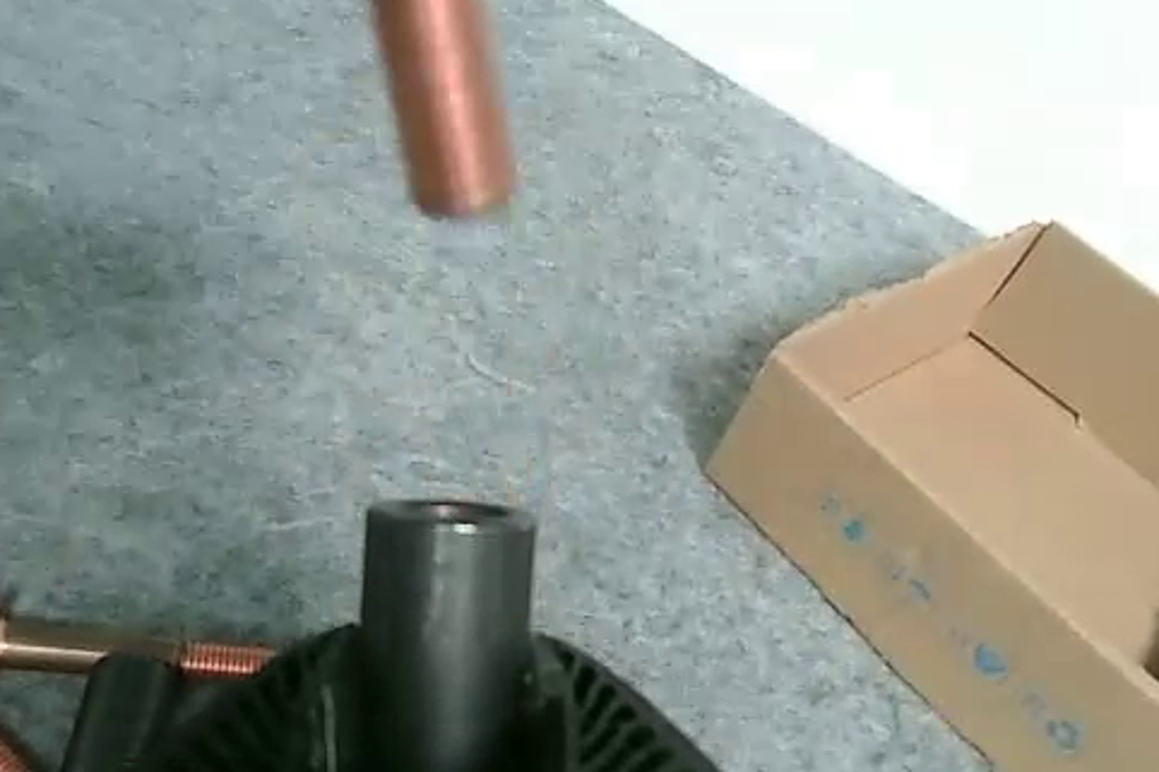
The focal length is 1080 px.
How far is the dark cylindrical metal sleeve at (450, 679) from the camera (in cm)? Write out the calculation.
Actual size ≈ 1.8 cm
Endpoints: (354, 673), (522, 684)
Apparent size = √((522 - 354)² + (684 - 673)²) = 168 px
Distance = focal length · actual size / apparent size = 1080 · 1.8 / 168 = 11.6 cm
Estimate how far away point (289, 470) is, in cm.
28.2
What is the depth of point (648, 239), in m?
0.390
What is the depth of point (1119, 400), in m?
0.361
